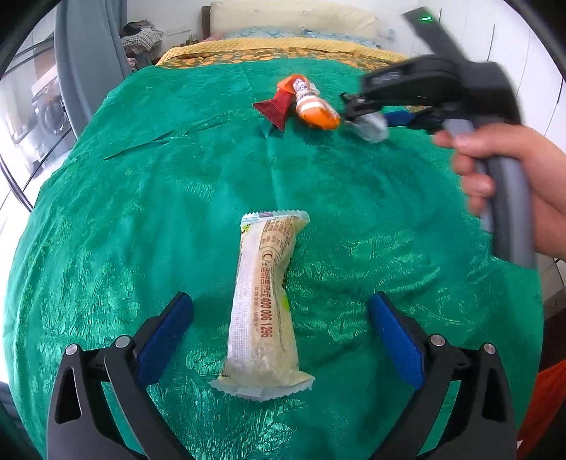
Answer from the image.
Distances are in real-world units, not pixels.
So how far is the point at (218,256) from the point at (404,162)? 20.2 centimetres
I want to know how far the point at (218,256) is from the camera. 12.4 centimetres
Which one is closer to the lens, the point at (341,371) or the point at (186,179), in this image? the point at (341,371)
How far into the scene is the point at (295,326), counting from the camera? 10.1 centimetres
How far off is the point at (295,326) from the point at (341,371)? 3.3 centimetres
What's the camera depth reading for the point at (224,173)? 16.7 centimetres
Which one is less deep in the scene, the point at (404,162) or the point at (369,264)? the point at (369,264)
